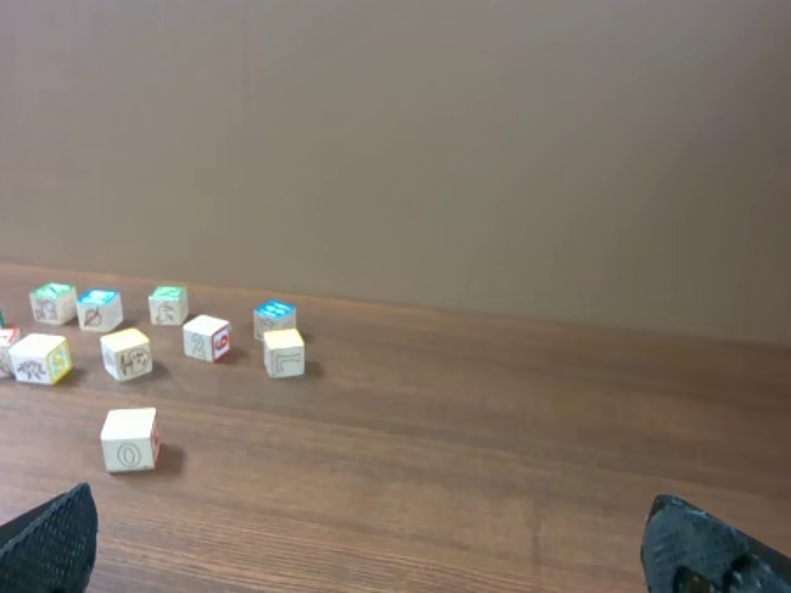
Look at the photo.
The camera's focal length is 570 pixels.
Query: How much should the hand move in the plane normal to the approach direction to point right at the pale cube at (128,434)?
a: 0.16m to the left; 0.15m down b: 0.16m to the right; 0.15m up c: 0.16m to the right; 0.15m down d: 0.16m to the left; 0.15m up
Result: a
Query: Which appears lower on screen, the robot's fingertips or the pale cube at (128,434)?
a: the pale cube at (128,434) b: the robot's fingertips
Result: b
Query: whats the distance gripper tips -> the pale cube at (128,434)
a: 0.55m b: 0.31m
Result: b
